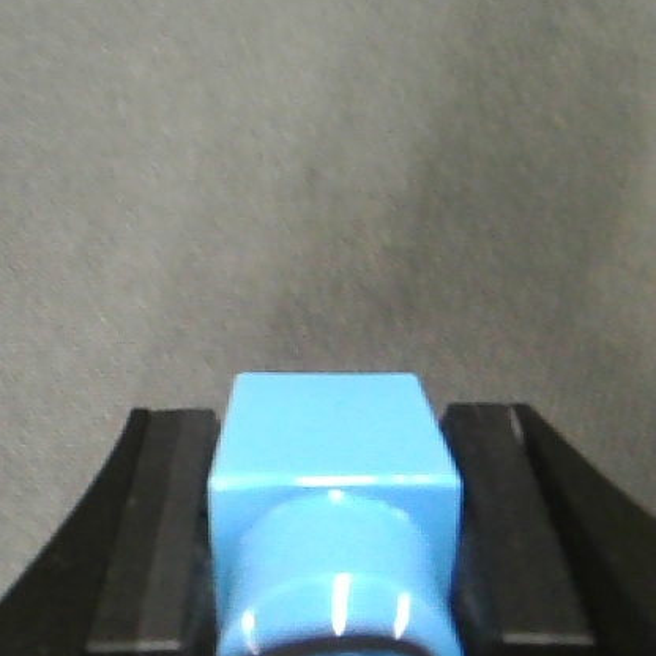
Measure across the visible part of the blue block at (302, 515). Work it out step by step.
Physical size ≈ 2.9 cm
Opposite edges: (208, 515), (461, 515)
Size in the image = 461 - 208 = 253 px
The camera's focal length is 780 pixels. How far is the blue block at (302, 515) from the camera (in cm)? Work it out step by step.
Depth = focal length * physical size / size in the image = 780 * 2.9 / 253 = 8.9 cm
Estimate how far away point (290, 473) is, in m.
0.09
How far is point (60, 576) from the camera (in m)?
0.08
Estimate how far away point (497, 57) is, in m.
0.23
